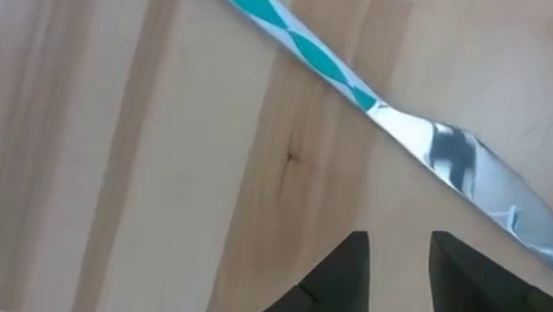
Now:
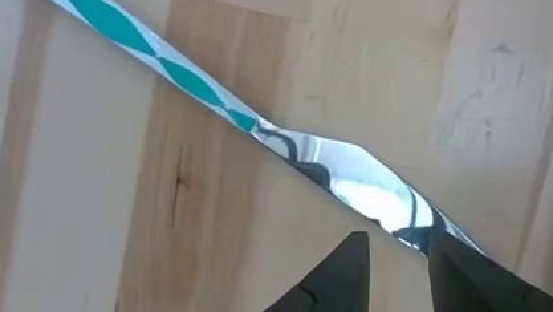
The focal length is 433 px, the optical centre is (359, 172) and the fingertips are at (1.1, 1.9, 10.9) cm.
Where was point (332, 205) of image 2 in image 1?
[442, 191]
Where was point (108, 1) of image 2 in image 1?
out of view
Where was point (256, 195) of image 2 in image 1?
[366, 176]
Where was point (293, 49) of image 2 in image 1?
[413, 33]
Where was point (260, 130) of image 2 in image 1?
[378, 110]
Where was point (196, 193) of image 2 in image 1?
[306, 170]
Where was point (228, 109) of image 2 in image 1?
[352, 87]
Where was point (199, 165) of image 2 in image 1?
[311, 142]
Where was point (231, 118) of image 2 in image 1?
[353, 96]
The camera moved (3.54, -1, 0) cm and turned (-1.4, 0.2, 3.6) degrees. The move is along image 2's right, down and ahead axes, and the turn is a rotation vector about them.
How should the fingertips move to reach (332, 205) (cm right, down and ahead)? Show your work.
Same point in image 1: (442, 191)
Lens distortion: small
Corrected for the turn = (442, 191) rotated by (1.4, -0.2, -3.6) degrees = (441, 175)
Parallax in x = 441 − 332 = 109 px
Pixels from centre = 441 − 359 = 82 px
Depth = (focal length × move right − pixels from centre × move ahead) / parallax = (433 × 3.54 − 82 × 0) / 109 = (1532.82 − 0) / 109 = 1532.82 / 109 = 14.1 cm
Right of the camera = (x − centre x) × depth / focal length = (332 − 359) × 14.1 / 433 = -0.9 cm
Down from the camera = (y − centre y) × depth / focal length = (205 − 172) × 14.1 / 433 = 1.1 cm
From the fingertips = (right, down, depth) − fingertips = (-0.9, 1.1, 14.1) − (1.1, 1.9, 10.9) = (-2.0, -0.8, 3.2) cm
Between the fingers? no
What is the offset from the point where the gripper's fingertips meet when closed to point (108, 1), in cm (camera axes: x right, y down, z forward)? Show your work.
Same point in image 1: out of view, so can't triangulate
Depth ≈ 12.6 cm
Right of the camera = (x − centre x) × depth / focal length = (108 − 359) × 12.6 / 433 = -7.3 cm
Down from the camera = (y − centre y) × depth / focal length = (1 − 172) × 12.6 / 433 = -5.0 cm
From the fingertips = (right, down, depth) − fingertips = (-7.3, -5.0, 12.6) − (1.1, 1.9, 10.9) = (-8.4, -6.9, 1.7) cm
Between the fingers? no
